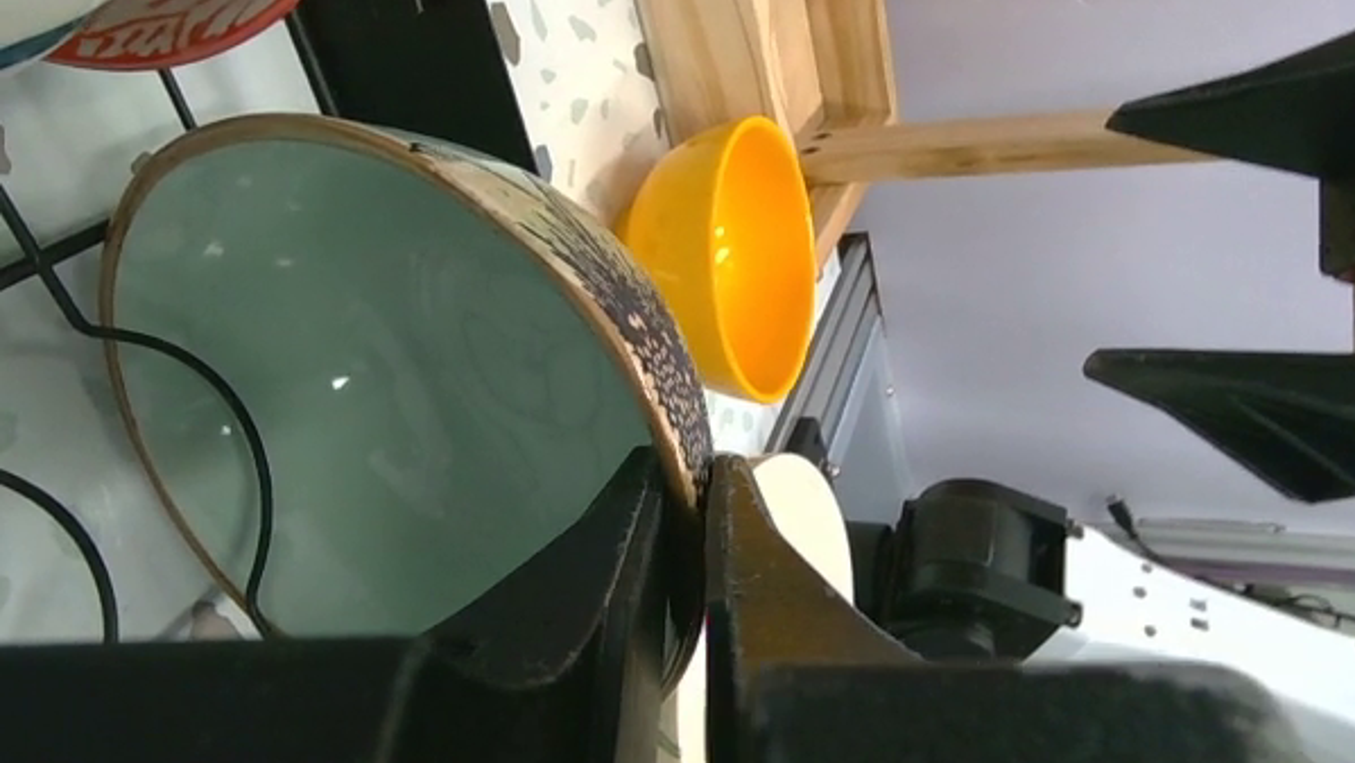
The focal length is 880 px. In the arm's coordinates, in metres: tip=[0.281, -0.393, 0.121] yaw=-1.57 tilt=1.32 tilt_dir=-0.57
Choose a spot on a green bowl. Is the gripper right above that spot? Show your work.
Green bowl: at (444, 349)
Where the gripper would land: (342, 458)
Gap right in the picture ~ -0.001 m
Gap up in the picture ~ 0.021 m
Picture right, in the arm's axes = (cos(yaw), sin(yaw)) = (cos(-1.57), sin(-1.57)) = (0.001, -1.000)
Picture up, in the arm's axes = (-sin(yaw), cos(yaw)) = (1.000, 0.001)
Move = gap right * picture right + gap up * picture up = -0.001 * (0.001, -1.000) + 0.021 * (1.000, 0.001) = (0.021, 0.001) m
New position = tip + move = (0.281, -0.393) + (0.021, 0.001) = (0.302, -0.392) m
Distance to move = sqrt(0.021**2 + 0.001**2) = 0.021 m
Lined up (within 0.02 m)? 0.021 >= 0.02, so no
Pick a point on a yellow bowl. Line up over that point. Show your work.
Yellow bowl: at (747, 238)
Where the gripper would land: (342, 458)
Gap right in the picture ~ 0.215 m
Gap up in the picture ~ 0.088 m
Picture right, in the arm's axes = (cos(yaw), sin(yaw)) = (cos(-1.57), sin(-1.57)) = (0.001, -1.000)
Picture up, in the arm's axes = (-sin(yaw), cos(yaw)) = (1.000, 0.001)
Move = gap right * picture right + gap up * picture up = 0.215 * (0.001, -1.000) + 0.088 * (1.000, 0.001) = (0.088, -0.215) m
New position = tip + move = (0.281, -0.393) + (0.088, -0.215) = (0.369, -0.608) m
Distance to move = sqrt(0.088**2 + (-0.215)**2) = 0.232 m
Lined up to begin with (within 0.02 m)? 0.232 >= 0.02, so no
